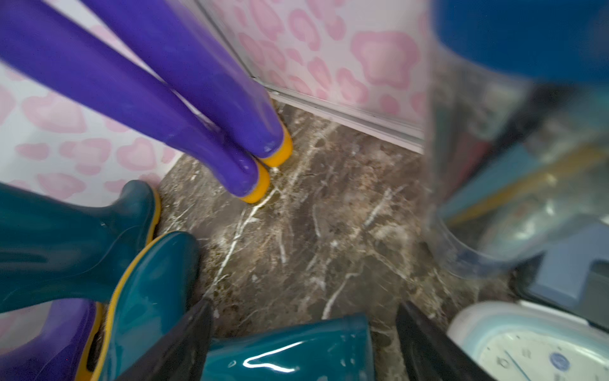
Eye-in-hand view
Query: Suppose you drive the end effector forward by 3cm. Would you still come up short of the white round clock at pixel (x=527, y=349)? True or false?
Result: False.
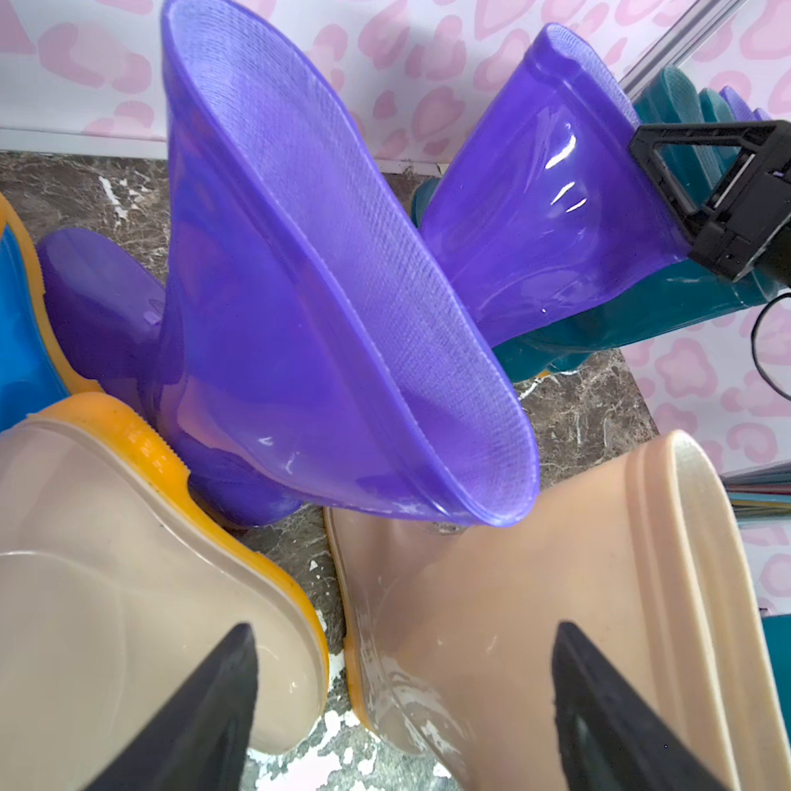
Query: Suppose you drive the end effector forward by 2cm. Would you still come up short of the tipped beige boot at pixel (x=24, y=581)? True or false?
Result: True.
